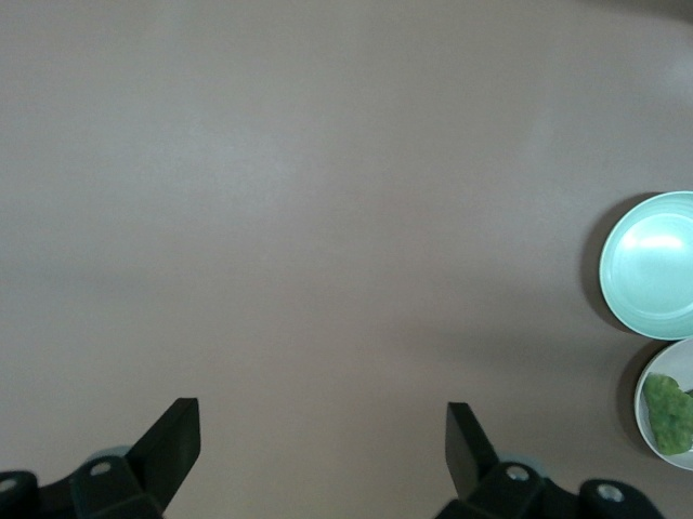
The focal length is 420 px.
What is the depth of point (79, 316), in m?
0.603
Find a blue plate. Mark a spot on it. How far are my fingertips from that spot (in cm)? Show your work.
Where the fingertips would meet: pixel (323, 422), depth ≈ 16.4 cm
Blue plate: pixel (645, 267), depth ≈ 57.1 cm
Ahead = object depth - fingertip depth = 57.1 - 16.4 = 40.7 cm
Right of the fingertips ≈ 41.6 cm
Down from the fingertips ≈ -5.8 cm
Distance = sqrt(ahead^2 + right^2 + down^2) = sqrt(40.7^2 + 41.6^2 + (-5.8)^2) = 58.5 cm
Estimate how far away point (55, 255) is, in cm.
59.4
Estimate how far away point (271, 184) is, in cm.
57.5
